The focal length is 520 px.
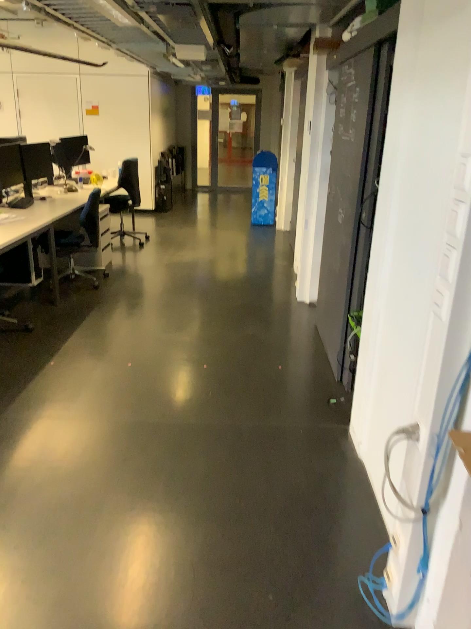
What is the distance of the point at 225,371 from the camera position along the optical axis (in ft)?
11.2

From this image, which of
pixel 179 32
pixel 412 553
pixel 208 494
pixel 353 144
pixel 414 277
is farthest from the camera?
pixel 179 32

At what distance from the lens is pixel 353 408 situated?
2.66 meters

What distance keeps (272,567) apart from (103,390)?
5.21 feet

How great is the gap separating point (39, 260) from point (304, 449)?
2.99 m

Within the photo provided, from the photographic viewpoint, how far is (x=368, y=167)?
2689 mm

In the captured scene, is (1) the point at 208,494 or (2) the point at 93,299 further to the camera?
(2) the point at 93,299

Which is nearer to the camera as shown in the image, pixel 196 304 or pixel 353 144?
pixel 353 144

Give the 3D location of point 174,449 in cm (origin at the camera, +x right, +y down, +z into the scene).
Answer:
(-30, 70, 258)

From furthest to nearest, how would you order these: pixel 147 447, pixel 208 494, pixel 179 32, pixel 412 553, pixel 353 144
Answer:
pixel 179 32
pixel 353 144
pixel 147 447
pixel 208 494
pixel 412 553

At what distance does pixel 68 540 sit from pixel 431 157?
1.90 m

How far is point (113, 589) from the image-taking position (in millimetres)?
1788

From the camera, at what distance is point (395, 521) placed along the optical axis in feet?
5.52

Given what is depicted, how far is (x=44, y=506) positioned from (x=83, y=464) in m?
0.30

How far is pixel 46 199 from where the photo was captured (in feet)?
16.1

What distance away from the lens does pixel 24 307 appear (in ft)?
14.5

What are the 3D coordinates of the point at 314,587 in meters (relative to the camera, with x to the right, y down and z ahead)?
(0.28, 0.98, 1.82)

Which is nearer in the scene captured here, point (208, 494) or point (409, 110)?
point (409, 110)

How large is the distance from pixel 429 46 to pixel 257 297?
3.18 metres

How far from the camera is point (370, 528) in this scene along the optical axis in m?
2.11

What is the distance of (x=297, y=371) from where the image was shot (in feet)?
11.3

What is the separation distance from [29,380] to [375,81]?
256cm

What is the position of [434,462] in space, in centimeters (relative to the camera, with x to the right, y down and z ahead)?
(55, 42, 144)
